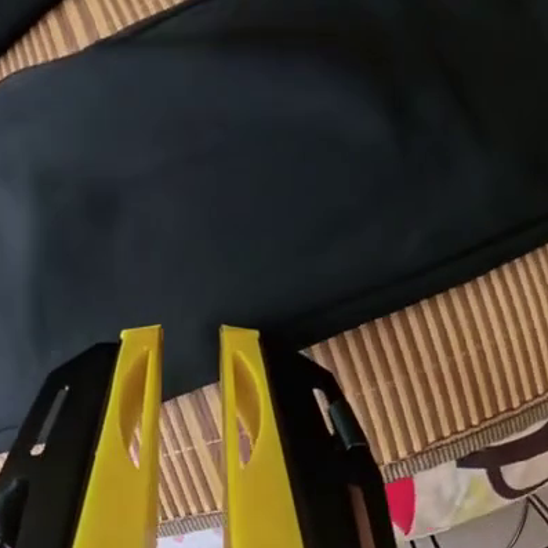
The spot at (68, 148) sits 18.1 cm from the camera.
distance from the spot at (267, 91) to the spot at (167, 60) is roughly 5.4 cm
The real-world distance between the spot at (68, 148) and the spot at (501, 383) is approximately 24.8 cm.
